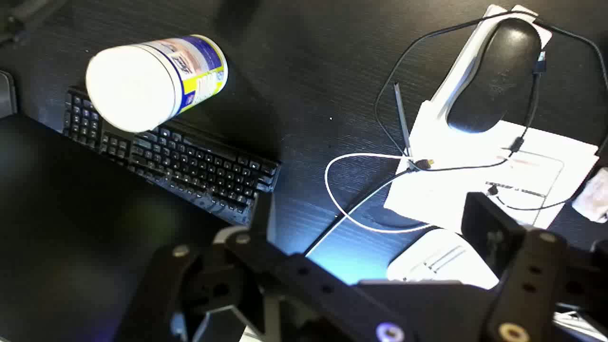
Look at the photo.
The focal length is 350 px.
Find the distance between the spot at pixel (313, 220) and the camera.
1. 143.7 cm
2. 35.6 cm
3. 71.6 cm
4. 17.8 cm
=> 3
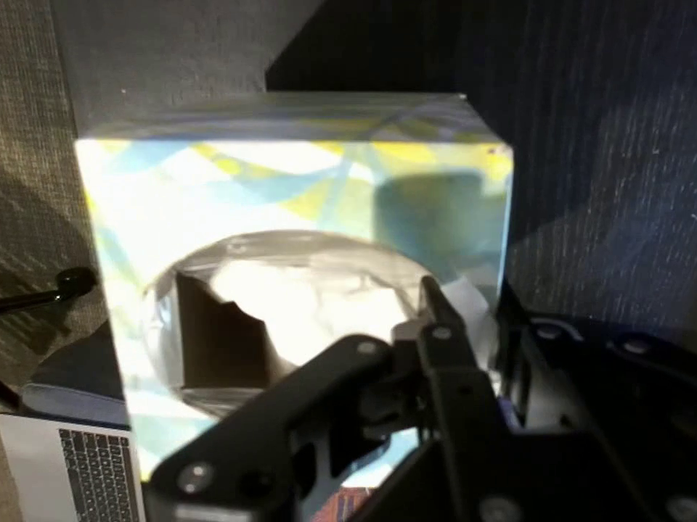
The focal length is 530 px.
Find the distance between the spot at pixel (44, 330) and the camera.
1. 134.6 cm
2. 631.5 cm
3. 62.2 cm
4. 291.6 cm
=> 1
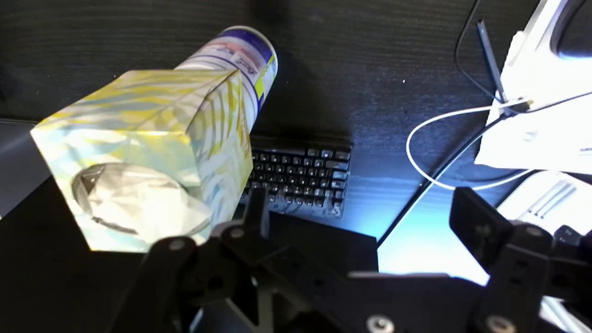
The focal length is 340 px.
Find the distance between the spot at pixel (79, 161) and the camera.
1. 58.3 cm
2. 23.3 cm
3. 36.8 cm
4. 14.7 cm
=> 2
